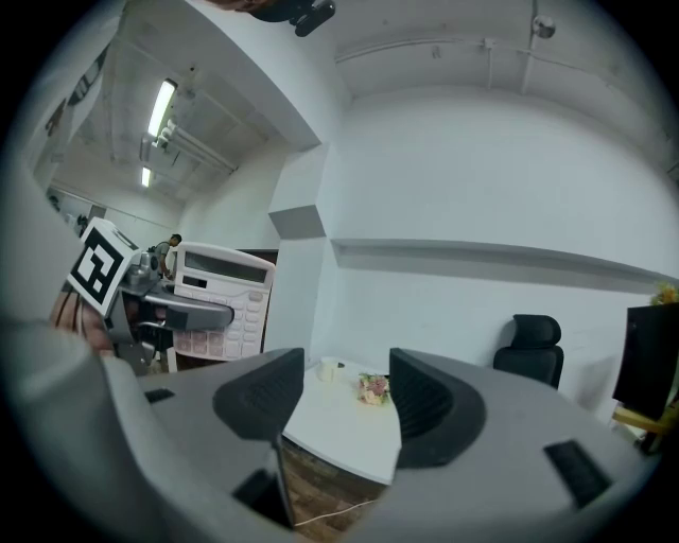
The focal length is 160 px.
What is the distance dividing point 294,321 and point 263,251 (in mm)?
821

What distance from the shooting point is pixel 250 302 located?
0.188 m

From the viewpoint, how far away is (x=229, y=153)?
1957 millimetres

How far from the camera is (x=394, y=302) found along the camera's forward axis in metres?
0.894

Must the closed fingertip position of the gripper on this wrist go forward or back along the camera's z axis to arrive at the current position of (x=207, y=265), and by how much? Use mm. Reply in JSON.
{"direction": "forward", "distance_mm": 40}

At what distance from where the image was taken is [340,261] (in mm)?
1093

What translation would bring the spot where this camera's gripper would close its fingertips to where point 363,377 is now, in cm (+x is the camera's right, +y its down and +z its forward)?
(8.9, 38.7, 47.3)

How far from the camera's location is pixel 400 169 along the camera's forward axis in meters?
0.847

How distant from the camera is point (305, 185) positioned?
900 millimetres

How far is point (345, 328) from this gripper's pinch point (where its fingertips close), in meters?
0.934

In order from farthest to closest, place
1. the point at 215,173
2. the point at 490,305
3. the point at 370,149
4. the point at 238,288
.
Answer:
the point at 215,173, the point at 370,149, the point at 490,305, the point at 238,288

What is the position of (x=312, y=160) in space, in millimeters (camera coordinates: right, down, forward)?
(-204, -722, 929)

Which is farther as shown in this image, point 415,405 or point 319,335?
point 319,335

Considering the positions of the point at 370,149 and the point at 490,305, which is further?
the point at 370,149

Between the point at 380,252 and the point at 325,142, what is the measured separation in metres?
0.851

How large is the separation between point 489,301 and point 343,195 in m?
1.066

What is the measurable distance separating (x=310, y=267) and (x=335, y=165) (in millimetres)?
709

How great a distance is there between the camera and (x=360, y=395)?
0.539 m

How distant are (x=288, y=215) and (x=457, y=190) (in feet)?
3.253

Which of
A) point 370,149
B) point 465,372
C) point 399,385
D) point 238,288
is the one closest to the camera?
point 465,372

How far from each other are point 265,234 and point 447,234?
1352 mm

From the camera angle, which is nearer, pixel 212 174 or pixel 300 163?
pixel 300 163

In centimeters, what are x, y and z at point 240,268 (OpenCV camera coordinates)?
(-12.0, -0.1, 16.8)

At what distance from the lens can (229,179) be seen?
210.5 centimetres

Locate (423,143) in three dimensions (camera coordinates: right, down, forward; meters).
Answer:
(0.522, -0.818, 0.812)

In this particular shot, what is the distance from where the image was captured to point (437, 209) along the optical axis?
72.2cm

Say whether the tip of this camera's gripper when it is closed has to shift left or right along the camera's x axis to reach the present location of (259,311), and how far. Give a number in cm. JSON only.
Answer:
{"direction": "left", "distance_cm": 10.6}
